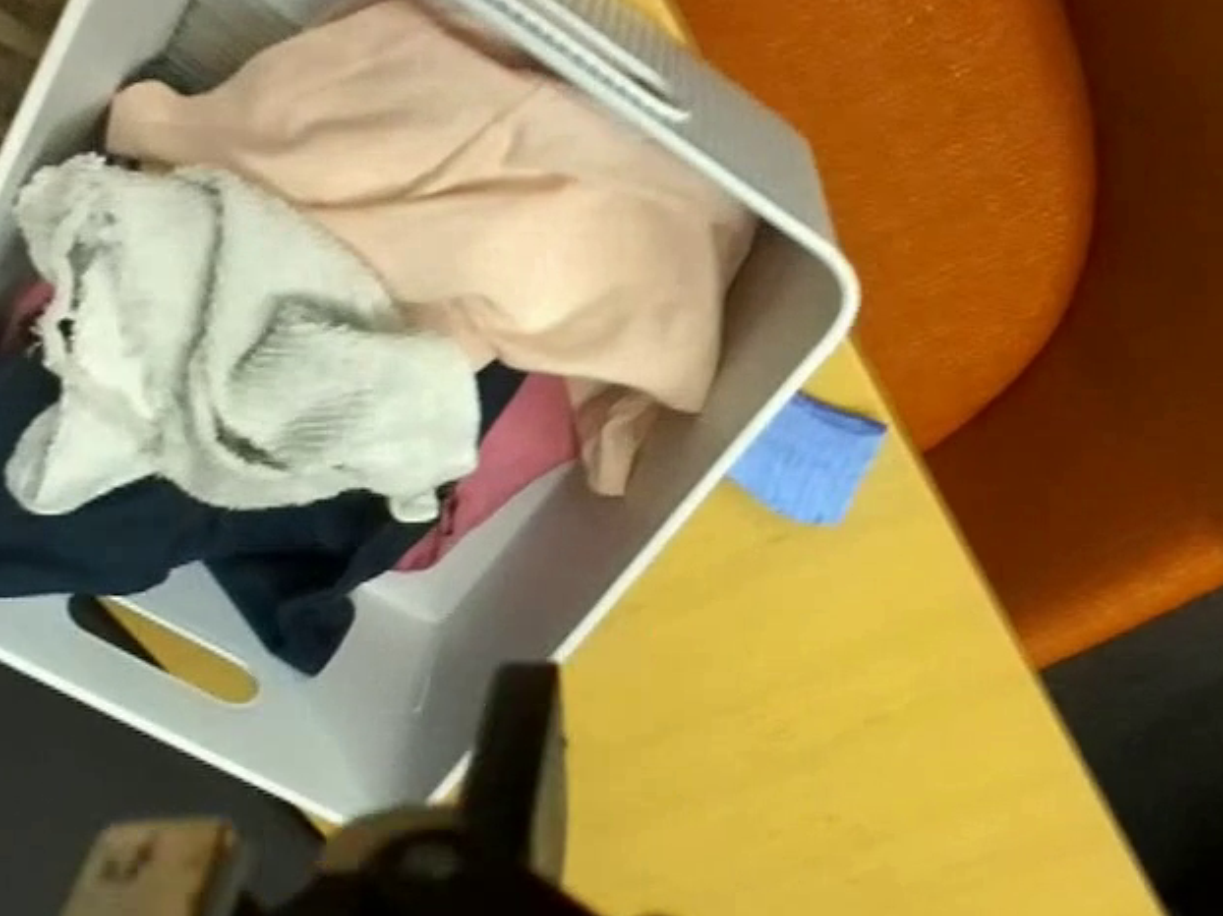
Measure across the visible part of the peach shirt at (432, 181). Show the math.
Physical size ≈ 22.7 cm
Edges: (255, 56), (710, 377)
Size in pixels = √((710 − 255)² + (377 − 56)²) = 557 px
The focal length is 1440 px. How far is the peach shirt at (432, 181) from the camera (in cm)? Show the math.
Depth = focal length × physical size ÷ size in pixels = 1440 × 22.7 ÷ 557 = 58.7 cm
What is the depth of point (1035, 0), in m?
0.916
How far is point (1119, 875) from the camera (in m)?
0.931
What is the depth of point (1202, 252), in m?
0.898
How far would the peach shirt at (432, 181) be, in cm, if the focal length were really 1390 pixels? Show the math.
Depth = focal length × physical size ÷ size in pixels = 1390 × 22.7 ÷ 557 = 56.6 cm
